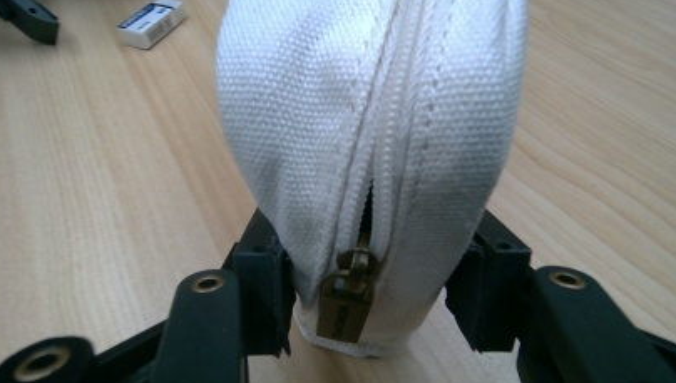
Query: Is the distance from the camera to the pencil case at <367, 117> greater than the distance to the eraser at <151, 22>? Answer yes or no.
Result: no
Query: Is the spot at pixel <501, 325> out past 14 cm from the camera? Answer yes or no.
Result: no
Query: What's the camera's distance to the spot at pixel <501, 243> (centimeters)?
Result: around 7.3 cm
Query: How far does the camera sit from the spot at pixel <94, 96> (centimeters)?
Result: around 18.9 cm
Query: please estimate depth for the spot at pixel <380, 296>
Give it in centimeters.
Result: around 7.2 cm
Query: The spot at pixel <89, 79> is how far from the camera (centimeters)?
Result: around 19.7 cm
